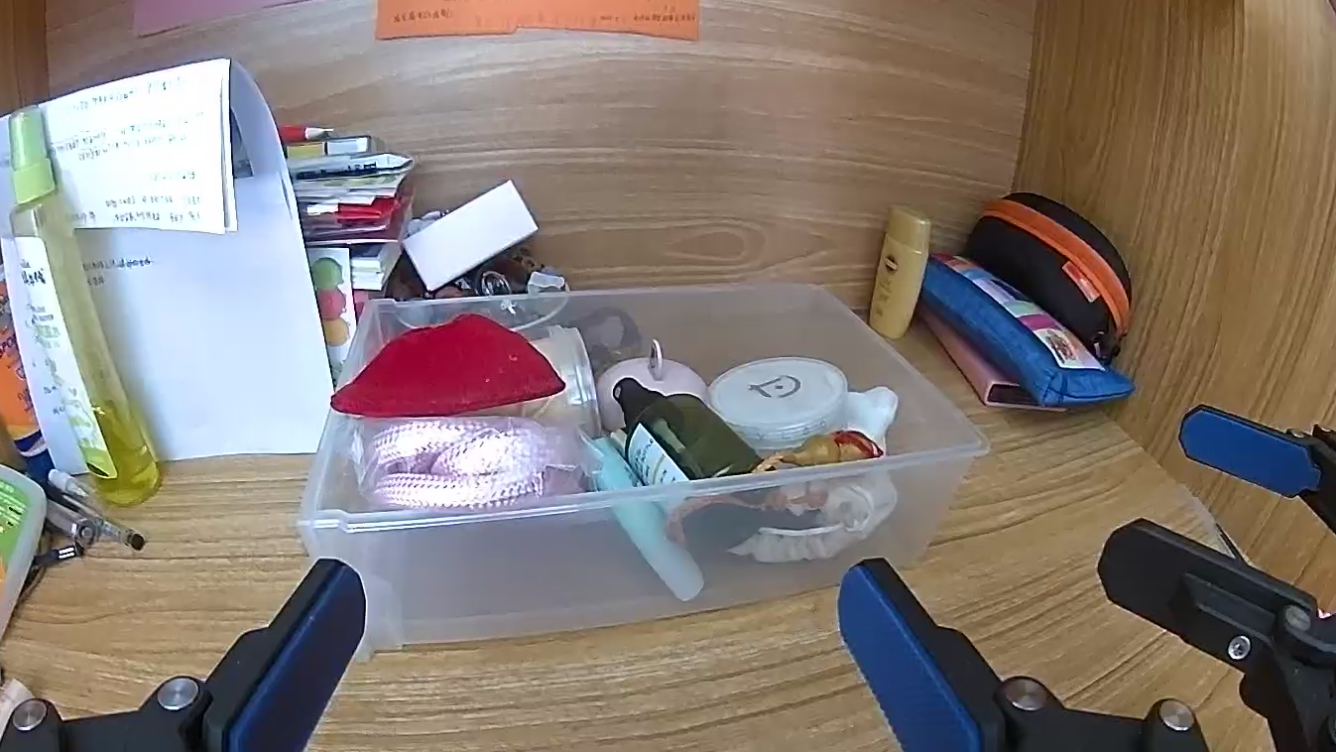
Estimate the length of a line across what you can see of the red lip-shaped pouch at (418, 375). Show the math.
Actual size ≈ 7.3 cm
Edge pixels: (334, 395), (535, 349)
Apparent size = √((535 - 334)² + (395 - 349)²) = 206 px
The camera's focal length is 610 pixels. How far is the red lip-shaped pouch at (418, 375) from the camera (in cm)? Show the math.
Depth = focal length × actual size / apparent size = 610 × 7.3 / 206 = 21.6 cm
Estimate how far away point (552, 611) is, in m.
0.214
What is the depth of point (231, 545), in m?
0.250
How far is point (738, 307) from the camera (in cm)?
33.4
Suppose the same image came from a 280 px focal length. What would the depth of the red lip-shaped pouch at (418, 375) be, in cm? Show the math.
Depth = focal length × actual size / apparent size = 280 × 7.3 / 206 = 9.9 cm
